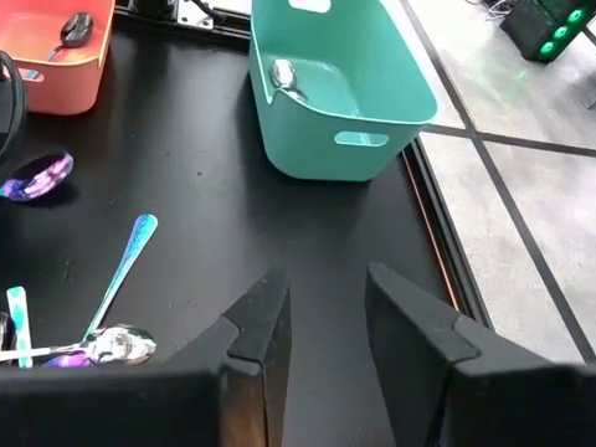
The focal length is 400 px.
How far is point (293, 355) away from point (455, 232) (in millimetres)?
255

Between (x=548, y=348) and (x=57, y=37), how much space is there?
68.71 inches

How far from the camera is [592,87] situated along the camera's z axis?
2.98m

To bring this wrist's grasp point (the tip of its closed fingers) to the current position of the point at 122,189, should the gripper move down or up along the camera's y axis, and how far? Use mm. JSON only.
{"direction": "up", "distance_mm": 53}

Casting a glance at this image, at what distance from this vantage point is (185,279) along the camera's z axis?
0.37 metres

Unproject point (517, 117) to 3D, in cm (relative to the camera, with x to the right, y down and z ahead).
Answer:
(130.5, -63.3, 243.3)

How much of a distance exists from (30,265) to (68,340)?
0.08 m

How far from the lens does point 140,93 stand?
1.618ft

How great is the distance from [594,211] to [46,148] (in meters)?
2.46

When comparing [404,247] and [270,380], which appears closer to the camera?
[270,380]

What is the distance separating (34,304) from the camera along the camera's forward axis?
32.2 centimetres

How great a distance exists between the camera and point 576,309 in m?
1.67

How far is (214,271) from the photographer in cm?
38.8

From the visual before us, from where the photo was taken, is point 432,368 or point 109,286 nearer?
point 432,368

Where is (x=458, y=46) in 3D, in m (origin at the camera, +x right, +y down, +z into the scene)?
(1.092, -1.203, 2.760)

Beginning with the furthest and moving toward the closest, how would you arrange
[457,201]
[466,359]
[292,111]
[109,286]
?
[457,201] → [292,111] → [109,286] → [466,359]

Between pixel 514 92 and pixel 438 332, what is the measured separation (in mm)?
3000

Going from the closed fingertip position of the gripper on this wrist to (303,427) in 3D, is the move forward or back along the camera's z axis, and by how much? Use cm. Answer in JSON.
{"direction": "forward", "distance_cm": 22.2}

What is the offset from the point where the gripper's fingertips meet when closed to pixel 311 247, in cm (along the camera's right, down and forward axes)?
(0.6, 0.8, 32.7)

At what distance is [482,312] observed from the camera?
1.433ft

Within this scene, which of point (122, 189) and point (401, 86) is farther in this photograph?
point (401, 86)

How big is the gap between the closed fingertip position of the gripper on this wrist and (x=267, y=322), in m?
0.04

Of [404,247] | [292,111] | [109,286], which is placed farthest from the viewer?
[404,247]

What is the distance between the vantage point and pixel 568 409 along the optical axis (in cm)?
4.1

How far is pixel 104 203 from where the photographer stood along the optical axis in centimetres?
39.4

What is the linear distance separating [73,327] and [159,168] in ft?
0.62

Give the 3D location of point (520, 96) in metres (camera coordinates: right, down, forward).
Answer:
(1.422, -0.813, 2.604)
